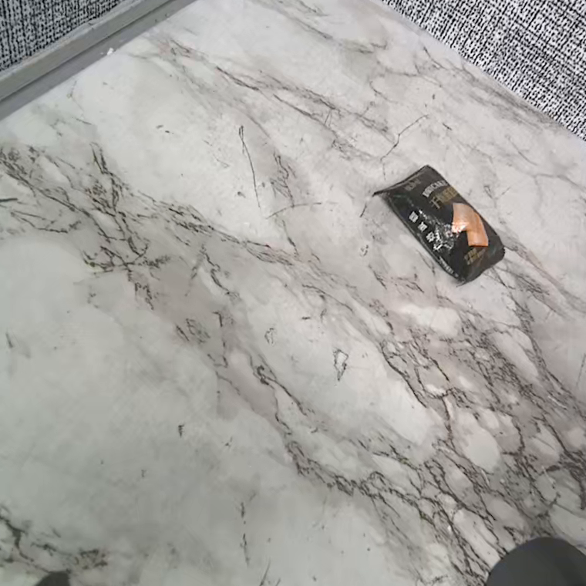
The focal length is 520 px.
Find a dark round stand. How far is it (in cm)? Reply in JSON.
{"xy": [540, 581], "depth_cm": 23.6}
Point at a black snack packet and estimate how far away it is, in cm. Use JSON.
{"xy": [426, 203], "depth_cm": 31.2}
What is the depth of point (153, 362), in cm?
22.4
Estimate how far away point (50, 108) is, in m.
0.272
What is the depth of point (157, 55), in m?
0.322
